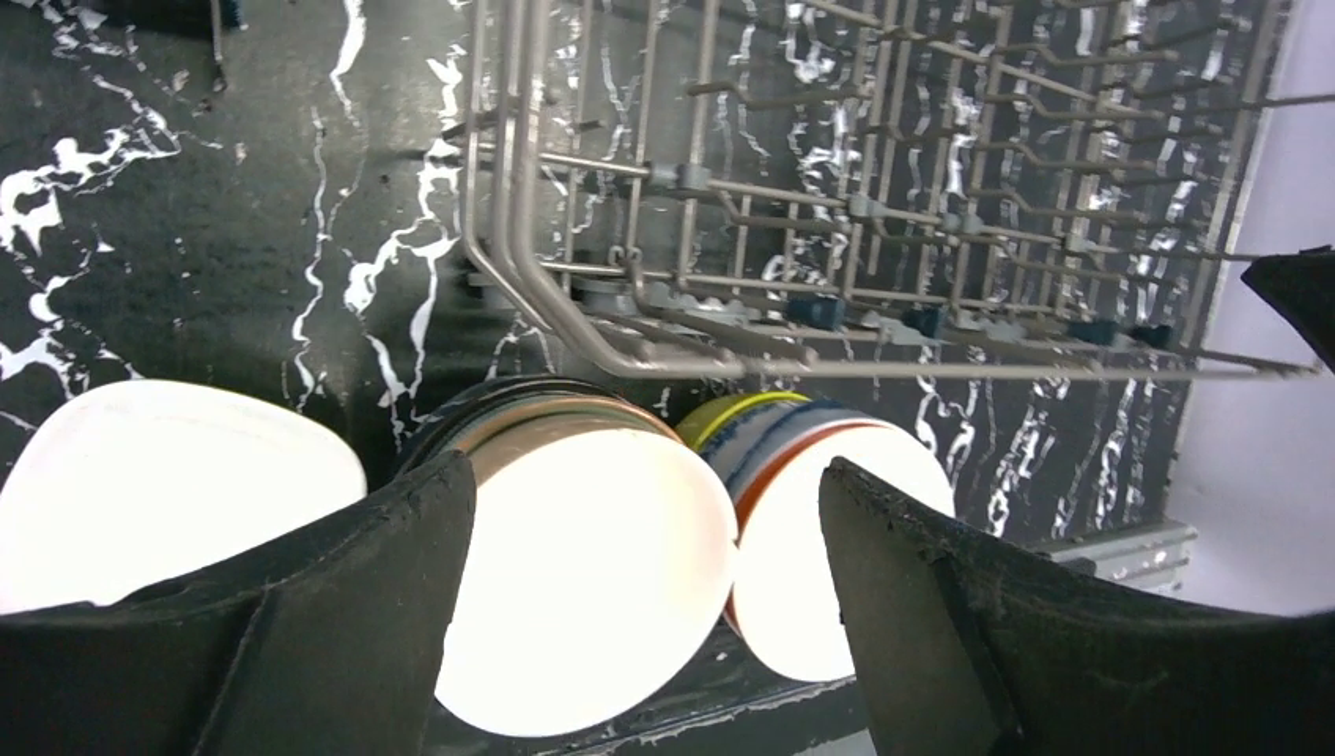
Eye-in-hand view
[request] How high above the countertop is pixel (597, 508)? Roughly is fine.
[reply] Roughly 12 cm.
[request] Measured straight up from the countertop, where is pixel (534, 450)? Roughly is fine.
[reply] Roughly 12 cm.
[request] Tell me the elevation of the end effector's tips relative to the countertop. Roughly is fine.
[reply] Roughly 18 cm.
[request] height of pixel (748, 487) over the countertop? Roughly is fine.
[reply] Roughly 10 cm.
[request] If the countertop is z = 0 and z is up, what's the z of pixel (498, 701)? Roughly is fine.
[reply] Roughly 11 cm.
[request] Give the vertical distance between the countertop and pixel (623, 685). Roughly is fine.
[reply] Roughly 11 cm.
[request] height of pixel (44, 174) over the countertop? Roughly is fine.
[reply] Roughly 0 cm.
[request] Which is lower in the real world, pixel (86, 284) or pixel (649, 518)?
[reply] Pixel (86, 284).
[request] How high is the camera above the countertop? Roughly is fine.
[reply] Roughly 31 cm.
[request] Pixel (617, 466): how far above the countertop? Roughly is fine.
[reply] Roughly 12 cm.
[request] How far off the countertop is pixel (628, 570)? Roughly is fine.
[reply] Roughly 12 cm.
